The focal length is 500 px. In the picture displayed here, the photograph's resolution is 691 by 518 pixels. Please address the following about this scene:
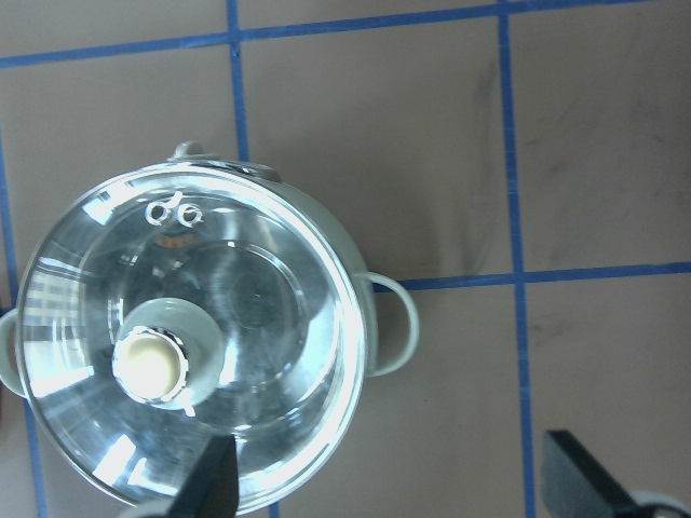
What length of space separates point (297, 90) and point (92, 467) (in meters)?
0.343

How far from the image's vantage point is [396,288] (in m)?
0.339

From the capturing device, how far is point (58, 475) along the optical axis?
49.5 centimetres

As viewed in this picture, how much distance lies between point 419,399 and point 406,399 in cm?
1.2

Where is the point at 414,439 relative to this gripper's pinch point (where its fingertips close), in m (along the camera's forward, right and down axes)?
(0.309, 0.047, 0.113)

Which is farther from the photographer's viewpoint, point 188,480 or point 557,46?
point 557,46

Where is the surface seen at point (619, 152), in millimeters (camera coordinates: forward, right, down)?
(438, 235, -91)

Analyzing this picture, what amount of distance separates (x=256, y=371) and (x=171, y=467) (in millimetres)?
98

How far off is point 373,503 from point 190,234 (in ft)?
0.995

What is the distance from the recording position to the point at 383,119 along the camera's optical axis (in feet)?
1.473

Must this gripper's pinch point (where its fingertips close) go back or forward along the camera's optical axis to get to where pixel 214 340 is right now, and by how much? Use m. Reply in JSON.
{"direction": "forward", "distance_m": 0.146}

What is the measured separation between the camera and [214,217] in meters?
0.385

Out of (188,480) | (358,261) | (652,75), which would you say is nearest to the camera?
(188,480)

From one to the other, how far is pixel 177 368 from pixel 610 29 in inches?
17.36

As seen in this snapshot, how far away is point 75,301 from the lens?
363 mm

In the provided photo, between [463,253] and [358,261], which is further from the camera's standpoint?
[463,253]

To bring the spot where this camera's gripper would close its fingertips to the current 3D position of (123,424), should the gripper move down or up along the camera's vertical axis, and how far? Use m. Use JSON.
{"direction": "down", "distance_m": 0.066}

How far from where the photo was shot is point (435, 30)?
441mm

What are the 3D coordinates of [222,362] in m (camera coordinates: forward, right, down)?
(0.310, -0.080, 0.066)

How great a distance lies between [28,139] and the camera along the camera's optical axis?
472 mm

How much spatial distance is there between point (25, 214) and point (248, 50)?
0.266 metres

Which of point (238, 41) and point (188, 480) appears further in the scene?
point (238, 41)

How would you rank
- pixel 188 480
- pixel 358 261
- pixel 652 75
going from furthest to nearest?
pixel 652 75 > pixel 358 261 > pixel 188 480

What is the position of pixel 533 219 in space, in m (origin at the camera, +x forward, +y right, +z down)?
(0.447, 0.163, -0.032)

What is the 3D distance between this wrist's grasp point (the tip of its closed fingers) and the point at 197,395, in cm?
17.5

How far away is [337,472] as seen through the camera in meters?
0.475

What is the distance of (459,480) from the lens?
46.8cm
